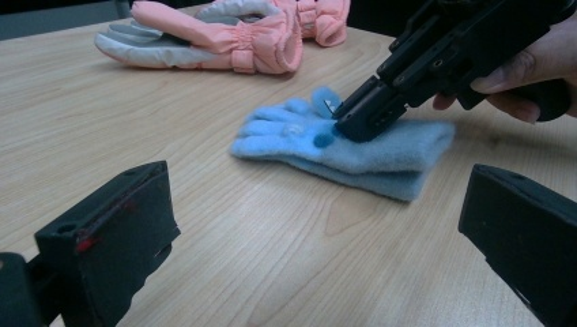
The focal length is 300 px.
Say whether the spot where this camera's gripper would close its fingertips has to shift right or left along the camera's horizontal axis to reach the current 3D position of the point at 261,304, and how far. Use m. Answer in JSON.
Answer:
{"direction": "left", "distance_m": 0.021}

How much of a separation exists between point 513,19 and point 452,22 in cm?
4.2

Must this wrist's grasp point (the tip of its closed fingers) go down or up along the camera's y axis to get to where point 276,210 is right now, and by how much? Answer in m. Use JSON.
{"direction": "down", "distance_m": 0.019}

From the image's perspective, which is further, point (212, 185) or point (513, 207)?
point (212, 185)

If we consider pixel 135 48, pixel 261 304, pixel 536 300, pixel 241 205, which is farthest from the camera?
pixel 135 48

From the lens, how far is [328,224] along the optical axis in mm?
162

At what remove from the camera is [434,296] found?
5.22 inches

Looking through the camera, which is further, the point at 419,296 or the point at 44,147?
the point at 44,147

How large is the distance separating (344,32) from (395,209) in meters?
0.30

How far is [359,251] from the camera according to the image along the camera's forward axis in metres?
0.15

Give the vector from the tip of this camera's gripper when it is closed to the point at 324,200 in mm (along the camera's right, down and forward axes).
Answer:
(12, 15, 63)

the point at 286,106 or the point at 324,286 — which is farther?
the point at 286,106

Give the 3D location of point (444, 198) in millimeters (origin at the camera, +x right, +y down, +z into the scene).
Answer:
(96, 21, 182)

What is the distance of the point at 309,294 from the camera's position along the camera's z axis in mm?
131

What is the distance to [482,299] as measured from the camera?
13.3 cm

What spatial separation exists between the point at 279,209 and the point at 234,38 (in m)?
0.20

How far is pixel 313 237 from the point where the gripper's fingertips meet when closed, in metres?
0.05

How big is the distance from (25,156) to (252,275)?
0.18 meters

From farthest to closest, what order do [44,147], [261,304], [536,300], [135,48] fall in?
[135,48]
[44,147]
[261,304]
[536,300]

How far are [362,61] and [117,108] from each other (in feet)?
0.88

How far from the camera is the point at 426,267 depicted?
0.14m

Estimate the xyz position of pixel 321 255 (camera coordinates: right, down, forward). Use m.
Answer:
(0.017, 0.045, 0.147)

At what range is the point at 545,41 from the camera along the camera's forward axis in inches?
6.06

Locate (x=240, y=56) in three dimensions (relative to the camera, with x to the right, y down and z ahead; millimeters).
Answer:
(-48, -106, 293)

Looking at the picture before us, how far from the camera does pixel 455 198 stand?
182 mm

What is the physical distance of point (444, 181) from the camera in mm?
194

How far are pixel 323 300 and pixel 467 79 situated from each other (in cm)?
13.2
